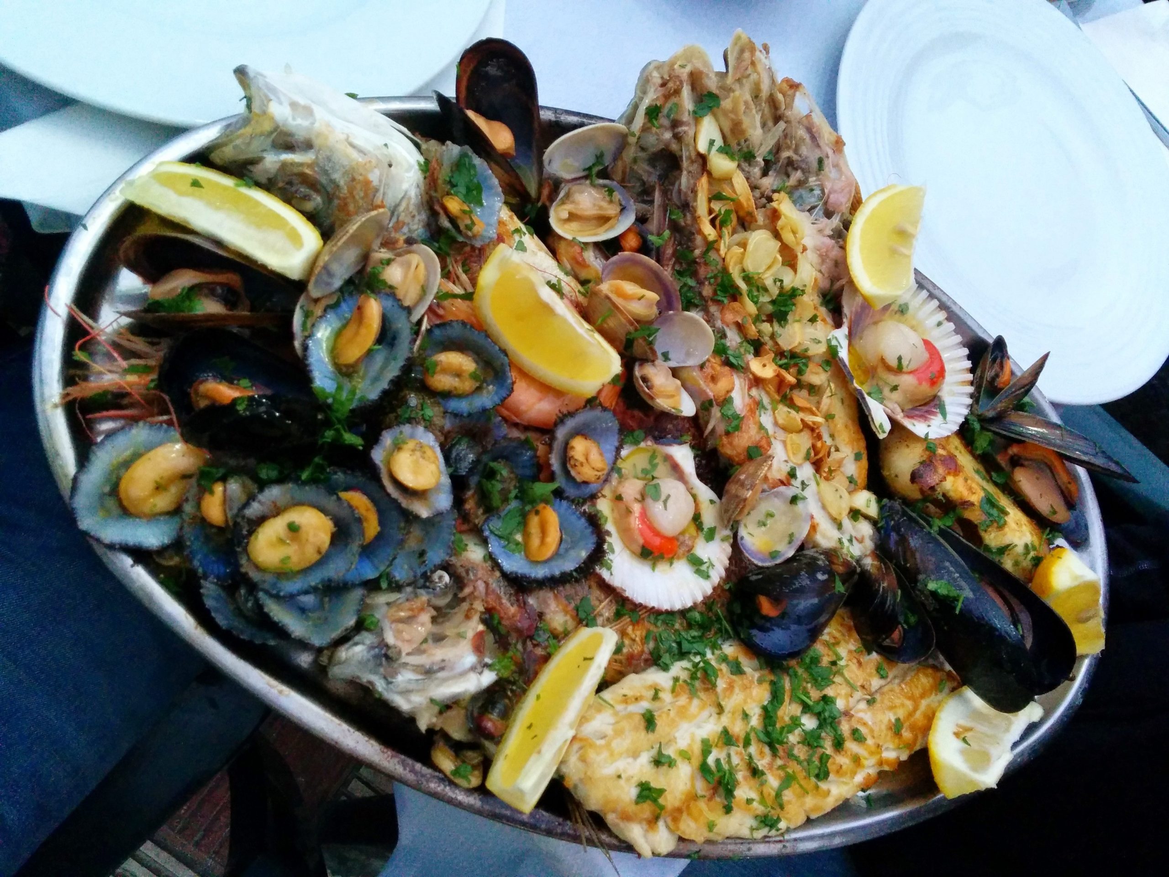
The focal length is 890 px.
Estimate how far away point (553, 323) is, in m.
0.329
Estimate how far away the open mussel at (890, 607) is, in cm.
38.3
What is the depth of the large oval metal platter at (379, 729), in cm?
30.7
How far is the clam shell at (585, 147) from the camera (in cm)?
39.4
